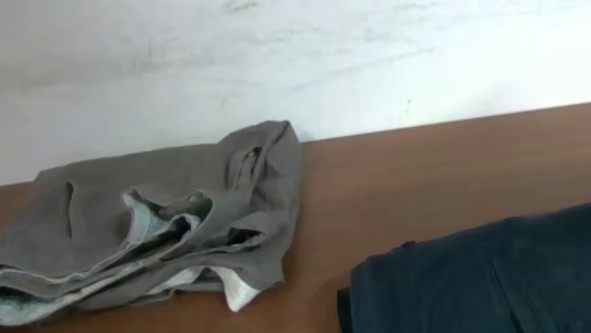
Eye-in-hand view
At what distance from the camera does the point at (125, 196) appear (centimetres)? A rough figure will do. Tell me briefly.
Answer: The distance from the camera to the point at (125, 196) is 42 cm.
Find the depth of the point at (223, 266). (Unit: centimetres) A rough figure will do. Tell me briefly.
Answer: In this image, the depth of the point at (223, 266) is roughly 37 cm.
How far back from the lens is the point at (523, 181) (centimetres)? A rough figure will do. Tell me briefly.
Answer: Relative to the camera, the point at (523, 181) sits at a depth of 48 cm.
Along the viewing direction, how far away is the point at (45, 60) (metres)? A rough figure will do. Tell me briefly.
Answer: The distance from the camera to the point at (45, 60) is 0.58 m.
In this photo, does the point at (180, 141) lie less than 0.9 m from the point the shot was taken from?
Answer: yes
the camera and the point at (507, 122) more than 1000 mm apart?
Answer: no
